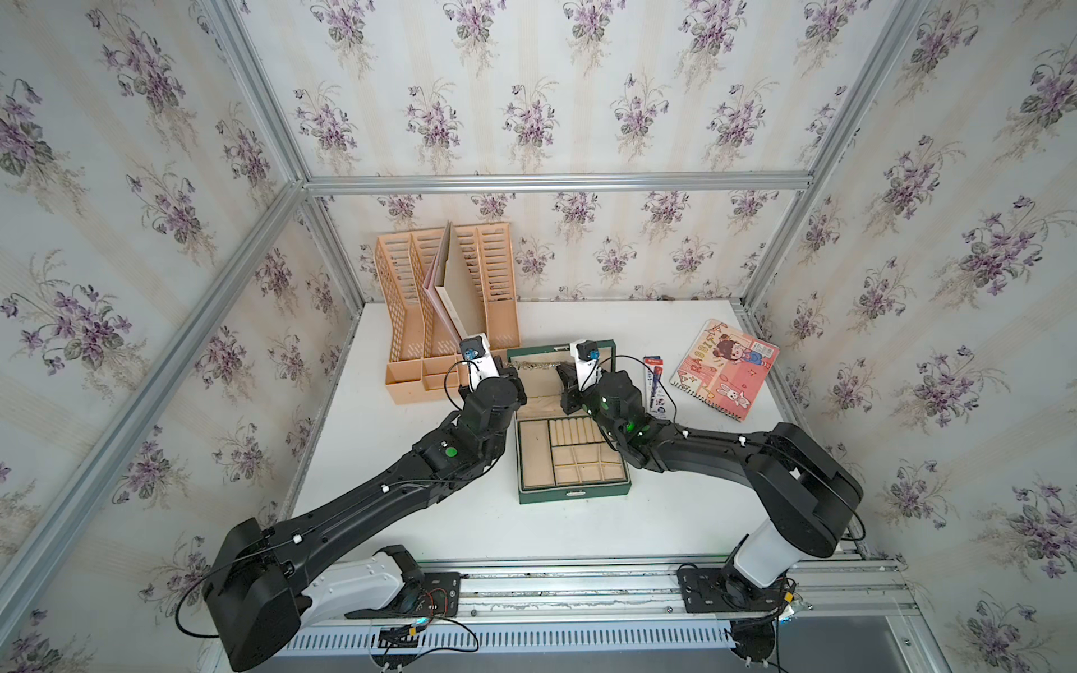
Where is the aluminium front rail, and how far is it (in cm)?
(524, 591), 76.2 cm
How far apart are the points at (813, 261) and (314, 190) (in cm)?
122.0
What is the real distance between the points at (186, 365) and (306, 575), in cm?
41.2
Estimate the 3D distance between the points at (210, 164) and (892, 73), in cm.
128.2
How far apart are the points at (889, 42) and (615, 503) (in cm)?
101.6
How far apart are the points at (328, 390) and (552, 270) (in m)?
0.690
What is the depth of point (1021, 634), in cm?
59.1
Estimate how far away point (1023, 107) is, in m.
0.594
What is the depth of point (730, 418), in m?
0.984
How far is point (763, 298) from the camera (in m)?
1.229
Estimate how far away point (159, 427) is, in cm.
62.0
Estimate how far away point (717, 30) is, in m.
0.776
